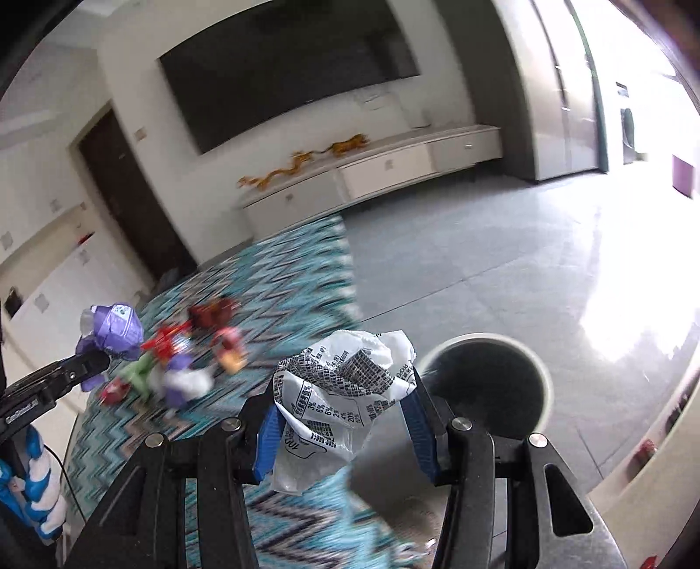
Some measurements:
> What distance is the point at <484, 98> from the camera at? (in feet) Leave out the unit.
4.2
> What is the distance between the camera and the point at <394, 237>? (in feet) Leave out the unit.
4.4
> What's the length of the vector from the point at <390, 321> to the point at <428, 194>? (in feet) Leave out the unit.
3.7
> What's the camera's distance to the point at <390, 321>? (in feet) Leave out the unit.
3.0
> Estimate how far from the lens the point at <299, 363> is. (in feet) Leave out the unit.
0.3
